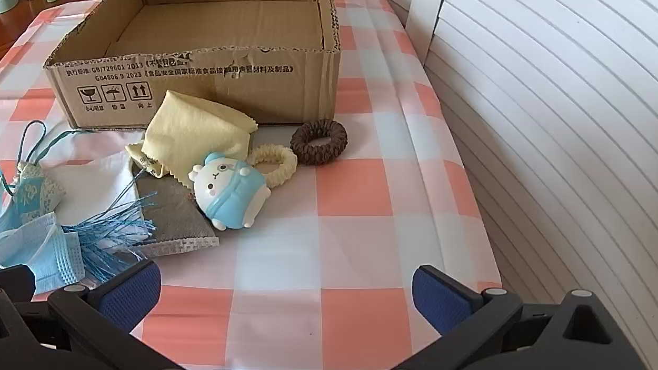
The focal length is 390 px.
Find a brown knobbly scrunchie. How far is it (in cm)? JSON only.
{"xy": [311, 155], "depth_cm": 30.7}
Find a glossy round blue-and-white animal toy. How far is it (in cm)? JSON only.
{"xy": [232, 190], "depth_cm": 25.1}
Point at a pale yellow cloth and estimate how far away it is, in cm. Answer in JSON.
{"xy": [188, 129], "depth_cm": 28.7}
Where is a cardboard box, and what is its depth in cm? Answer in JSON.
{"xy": [241, 33], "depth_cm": 42.6}
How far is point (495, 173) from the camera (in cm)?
43.2
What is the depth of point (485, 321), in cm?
7.2
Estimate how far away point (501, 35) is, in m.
0.353
